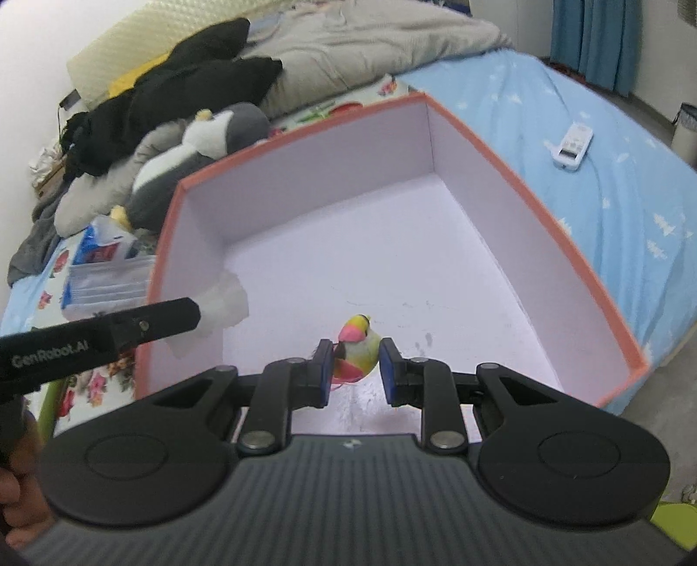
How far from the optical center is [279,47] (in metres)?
0.712

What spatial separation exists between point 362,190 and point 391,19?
73.1cm

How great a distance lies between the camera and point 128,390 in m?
0.323

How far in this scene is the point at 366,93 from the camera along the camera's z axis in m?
0.605

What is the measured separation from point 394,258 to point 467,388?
26.1cm

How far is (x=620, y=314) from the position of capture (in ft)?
0.430

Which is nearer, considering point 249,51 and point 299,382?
point 299,382

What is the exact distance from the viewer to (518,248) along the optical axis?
247mm

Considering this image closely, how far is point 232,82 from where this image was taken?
0.508m

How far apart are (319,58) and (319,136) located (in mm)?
391

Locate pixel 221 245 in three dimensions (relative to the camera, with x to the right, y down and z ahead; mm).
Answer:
(-180, -32, 412)

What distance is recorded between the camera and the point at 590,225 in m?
0.300

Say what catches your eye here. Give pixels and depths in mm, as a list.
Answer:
- bed (610, 183): 327 mm
- colourful toy bird (355, 348): 139 mm

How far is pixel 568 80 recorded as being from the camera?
525mm

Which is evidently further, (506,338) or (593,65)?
(593,65)

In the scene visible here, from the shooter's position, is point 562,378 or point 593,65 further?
point 593,65

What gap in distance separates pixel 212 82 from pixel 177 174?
23.1cm

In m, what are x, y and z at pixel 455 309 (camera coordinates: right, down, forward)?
(0.095, 0.038, 0.291)
